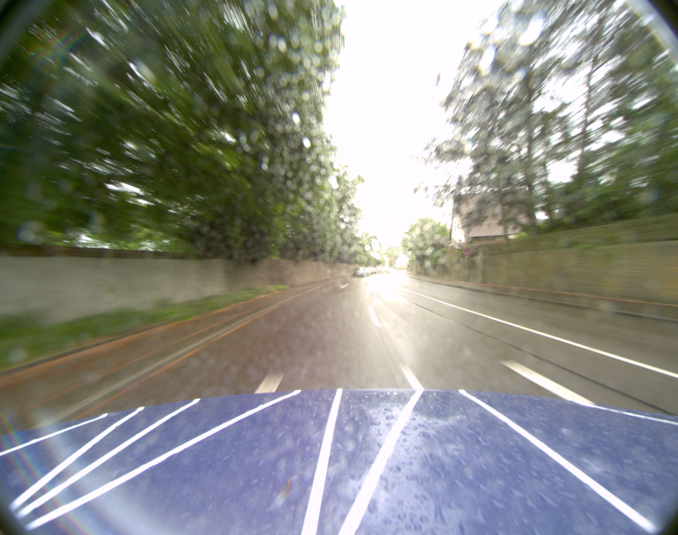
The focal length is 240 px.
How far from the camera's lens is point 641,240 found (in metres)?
8.03

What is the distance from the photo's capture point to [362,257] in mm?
56800

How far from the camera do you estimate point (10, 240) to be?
17.6ft

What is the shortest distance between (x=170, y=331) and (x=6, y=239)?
3864 millimetres

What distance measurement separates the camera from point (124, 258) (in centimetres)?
776

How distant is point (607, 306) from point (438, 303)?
19.7ft

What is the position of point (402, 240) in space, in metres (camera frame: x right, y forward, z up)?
(10.81, 41.46, 5.20)

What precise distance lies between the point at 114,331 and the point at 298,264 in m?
16.7

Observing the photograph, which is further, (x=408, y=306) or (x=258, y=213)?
(x=258, y=213)

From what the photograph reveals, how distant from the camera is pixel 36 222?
459 cm

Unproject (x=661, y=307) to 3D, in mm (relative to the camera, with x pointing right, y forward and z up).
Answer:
(10043, 7441, -1158)

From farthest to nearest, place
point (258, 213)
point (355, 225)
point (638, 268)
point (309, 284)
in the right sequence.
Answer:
point (355, 225)
point (309, 284)
point (258, 213)
point (638, 268)

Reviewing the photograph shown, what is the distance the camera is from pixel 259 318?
7.98 m

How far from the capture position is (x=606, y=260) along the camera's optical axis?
9.05 metres

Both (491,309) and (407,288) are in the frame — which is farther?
(407,288)

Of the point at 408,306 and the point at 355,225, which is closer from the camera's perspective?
the point at 408,306

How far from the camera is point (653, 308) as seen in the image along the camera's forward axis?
296 inches

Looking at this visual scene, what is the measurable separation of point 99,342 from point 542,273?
16910 mm

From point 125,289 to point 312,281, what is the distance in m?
18.1

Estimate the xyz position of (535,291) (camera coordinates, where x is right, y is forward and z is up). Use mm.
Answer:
(9724, 11887, -1087)

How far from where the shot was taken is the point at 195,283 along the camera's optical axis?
34.4ft

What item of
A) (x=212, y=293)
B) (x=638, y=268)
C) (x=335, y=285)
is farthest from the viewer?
(x=335, y=285)

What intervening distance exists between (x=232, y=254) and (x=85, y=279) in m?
5.99
